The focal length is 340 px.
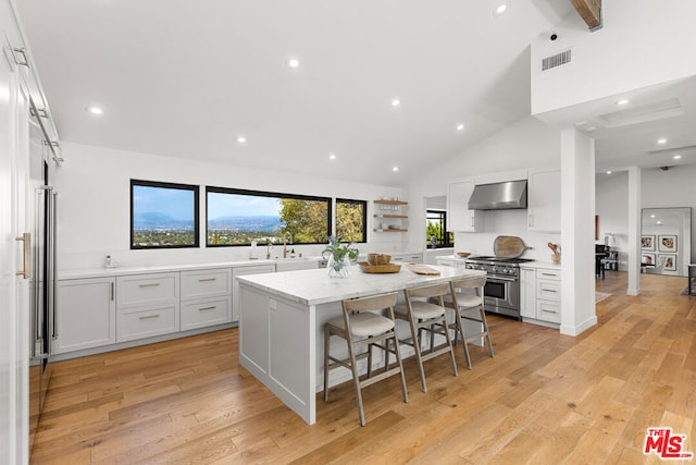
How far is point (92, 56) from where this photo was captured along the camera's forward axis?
2.74 meters

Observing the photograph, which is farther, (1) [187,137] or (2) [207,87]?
(1) [187,137]

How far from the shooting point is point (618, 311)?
5184 mm

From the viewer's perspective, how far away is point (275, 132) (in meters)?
4.44

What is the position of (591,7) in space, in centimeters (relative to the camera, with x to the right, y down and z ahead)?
(215, -199, 299)

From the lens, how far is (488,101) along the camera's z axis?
4.77 metres

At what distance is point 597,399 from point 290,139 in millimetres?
4285

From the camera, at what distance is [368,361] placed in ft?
9.53

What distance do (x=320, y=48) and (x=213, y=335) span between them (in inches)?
136

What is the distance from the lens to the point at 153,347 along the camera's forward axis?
12.3 ft

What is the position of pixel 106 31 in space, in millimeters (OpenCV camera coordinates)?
(-1822, -1515, 2545)

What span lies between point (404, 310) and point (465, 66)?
9.46 ft

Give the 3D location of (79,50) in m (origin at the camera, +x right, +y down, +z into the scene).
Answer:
(-2.11, -1.43, 2.66)

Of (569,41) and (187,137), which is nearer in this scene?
(569,41)

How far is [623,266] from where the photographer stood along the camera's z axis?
32.1 feet

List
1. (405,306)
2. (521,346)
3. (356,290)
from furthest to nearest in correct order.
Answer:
(521,346)
(405,306)
(356,290)

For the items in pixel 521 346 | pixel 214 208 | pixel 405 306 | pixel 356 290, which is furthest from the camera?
pixel 214 208

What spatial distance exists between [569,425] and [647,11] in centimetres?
357

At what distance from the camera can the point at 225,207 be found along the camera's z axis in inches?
203

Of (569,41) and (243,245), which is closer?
(569,41)

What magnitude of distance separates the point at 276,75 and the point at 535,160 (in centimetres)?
420

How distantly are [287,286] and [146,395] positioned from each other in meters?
1.41

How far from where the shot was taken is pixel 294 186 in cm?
582
